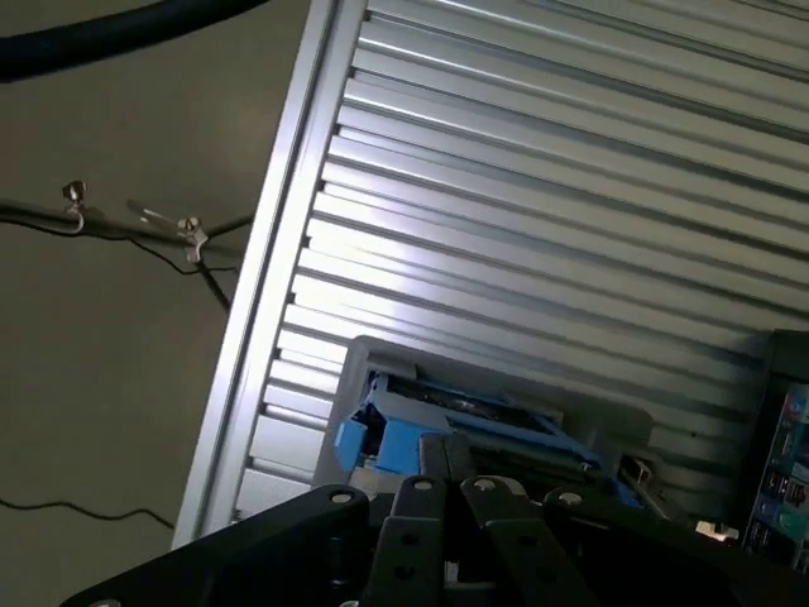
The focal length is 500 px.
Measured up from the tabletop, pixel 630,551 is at 10.1in.
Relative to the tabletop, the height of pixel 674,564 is 10.4in.
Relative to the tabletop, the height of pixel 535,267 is 0.0in.
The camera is 13.7in above the tabletop.
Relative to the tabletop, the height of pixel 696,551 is 10.4in.
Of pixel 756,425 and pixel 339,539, pixel 756,425 is lower.
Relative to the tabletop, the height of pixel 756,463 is 0.8in.
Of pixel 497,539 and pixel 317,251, pixel 317,251 is lower.
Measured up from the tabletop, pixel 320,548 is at 10.0in.
